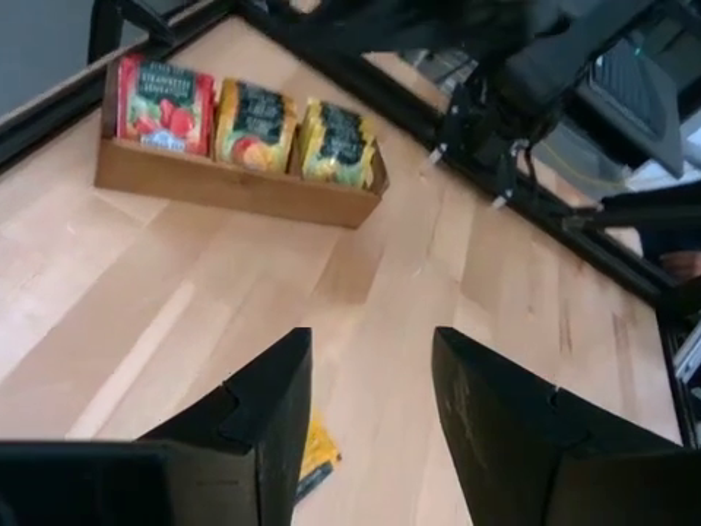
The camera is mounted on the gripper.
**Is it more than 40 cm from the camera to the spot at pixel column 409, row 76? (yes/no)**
yes

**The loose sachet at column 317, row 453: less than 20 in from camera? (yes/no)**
yes

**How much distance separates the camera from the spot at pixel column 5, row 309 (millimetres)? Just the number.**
279

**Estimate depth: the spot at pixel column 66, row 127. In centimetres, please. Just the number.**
37.2

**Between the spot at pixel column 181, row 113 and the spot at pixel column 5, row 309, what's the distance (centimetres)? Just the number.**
18.8

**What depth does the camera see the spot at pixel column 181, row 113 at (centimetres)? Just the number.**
36.6

